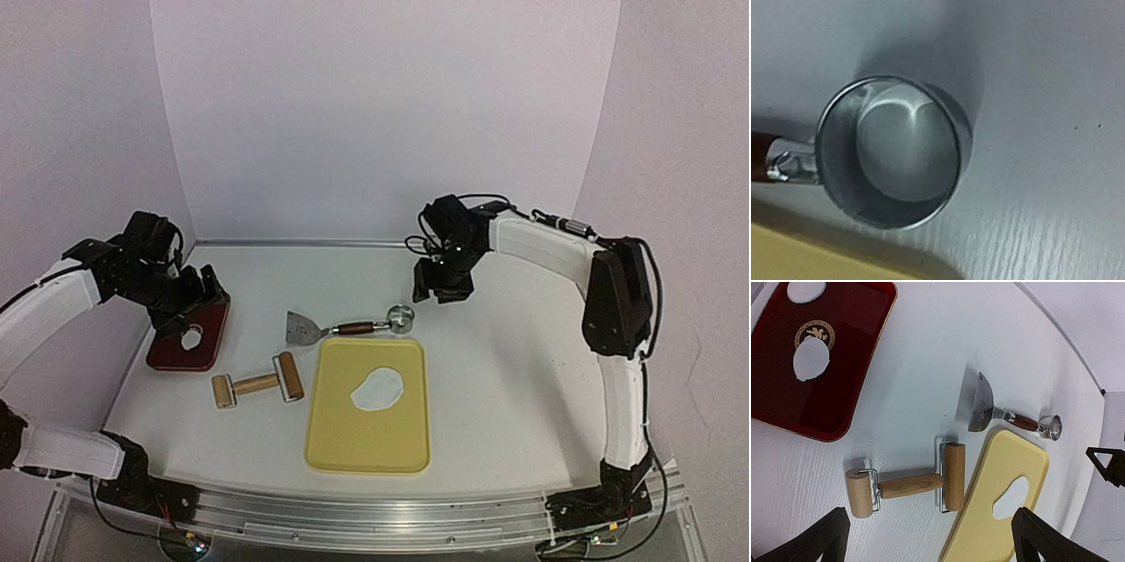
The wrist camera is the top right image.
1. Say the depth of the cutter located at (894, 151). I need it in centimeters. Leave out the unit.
20.4
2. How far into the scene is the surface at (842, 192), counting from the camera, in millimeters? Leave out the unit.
183
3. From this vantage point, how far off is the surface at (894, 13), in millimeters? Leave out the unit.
197
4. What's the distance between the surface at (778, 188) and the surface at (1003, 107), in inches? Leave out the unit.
4.9
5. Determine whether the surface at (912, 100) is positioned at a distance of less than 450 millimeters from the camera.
Yes
